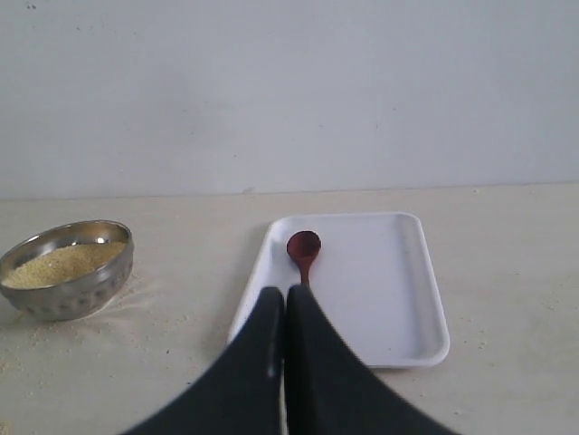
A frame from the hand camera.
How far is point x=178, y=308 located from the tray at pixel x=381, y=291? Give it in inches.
8 inches.

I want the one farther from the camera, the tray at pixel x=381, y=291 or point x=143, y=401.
The tray at pixel x=381, y=291.

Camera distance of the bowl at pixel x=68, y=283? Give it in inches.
17 inches.

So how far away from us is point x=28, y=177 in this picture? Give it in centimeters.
79 centimeters.

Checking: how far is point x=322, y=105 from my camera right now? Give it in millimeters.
633 millimeters.

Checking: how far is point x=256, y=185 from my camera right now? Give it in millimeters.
720 millimeters.

